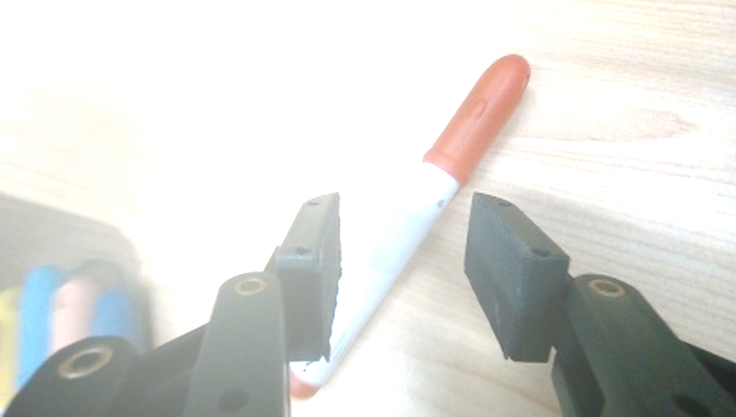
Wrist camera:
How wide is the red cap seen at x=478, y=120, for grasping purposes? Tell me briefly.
Best guess: 1.5 cm.
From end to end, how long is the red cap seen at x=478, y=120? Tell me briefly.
I'd say 4.6 cm.
